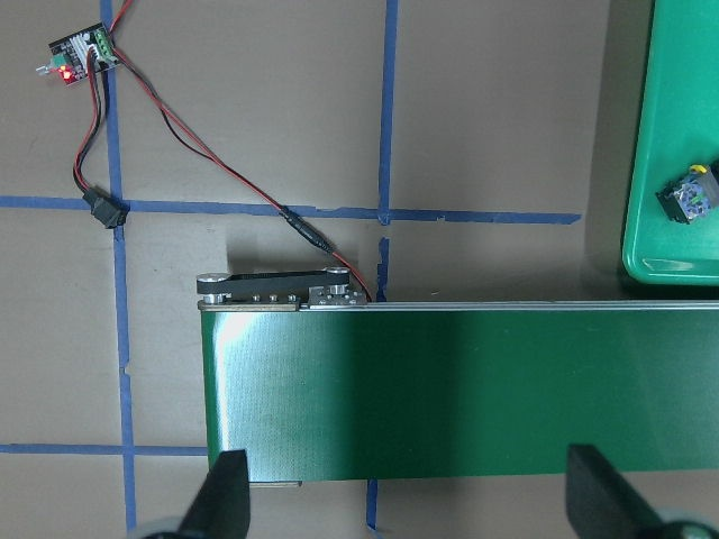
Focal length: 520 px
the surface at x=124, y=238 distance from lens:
47 cm
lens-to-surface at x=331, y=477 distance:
44 cm
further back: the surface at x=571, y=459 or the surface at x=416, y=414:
the surface at x=416, y=414
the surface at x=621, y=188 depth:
48 cm
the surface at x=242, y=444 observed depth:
43 cm
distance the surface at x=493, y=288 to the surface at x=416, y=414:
14 cm
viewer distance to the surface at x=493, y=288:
50 cm
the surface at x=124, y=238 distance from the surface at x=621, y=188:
46 cm
